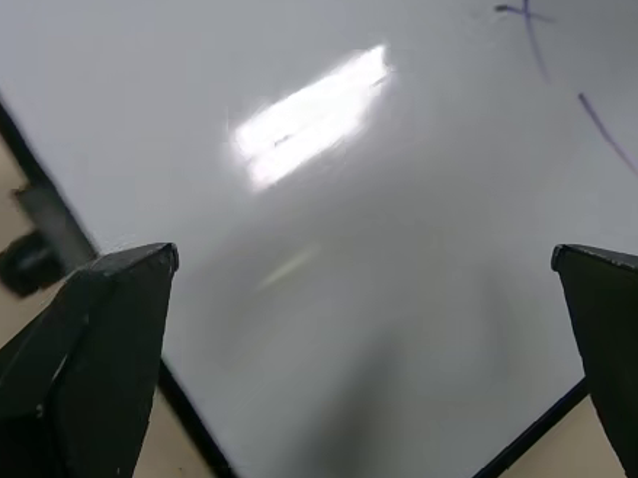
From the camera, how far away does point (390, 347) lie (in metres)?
0.15

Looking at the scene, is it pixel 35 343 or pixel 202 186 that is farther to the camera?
pixel 202 186

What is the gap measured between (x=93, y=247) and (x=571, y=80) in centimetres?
15.3

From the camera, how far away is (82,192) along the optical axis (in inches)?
5.29

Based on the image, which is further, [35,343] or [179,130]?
[179,130]

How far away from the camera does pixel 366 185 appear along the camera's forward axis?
0.514ft

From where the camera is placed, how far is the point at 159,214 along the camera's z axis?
0.14 meters

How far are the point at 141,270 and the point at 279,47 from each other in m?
0.09

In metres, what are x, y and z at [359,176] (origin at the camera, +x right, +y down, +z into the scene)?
(0.011, -0.017, 0.157)

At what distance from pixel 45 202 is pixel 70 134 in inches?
0.74

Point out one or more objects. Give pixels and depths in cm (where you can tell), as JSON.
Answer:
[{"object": "small black knob", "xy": [28, 257]}, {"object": "stroke", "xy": [608, 134], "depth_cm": 18.3}]

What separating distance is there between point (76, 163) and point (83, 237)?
0.02 m

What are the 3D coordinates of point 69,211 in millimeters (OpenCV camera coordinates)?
(-57, -6, 131)

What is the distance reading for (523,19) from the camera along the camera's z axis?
182mm

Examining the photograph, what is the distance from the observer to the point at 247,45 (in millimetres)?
153

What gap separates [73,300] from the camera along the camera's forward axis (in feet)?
0.24

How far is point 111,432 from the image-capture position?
0.248 feet
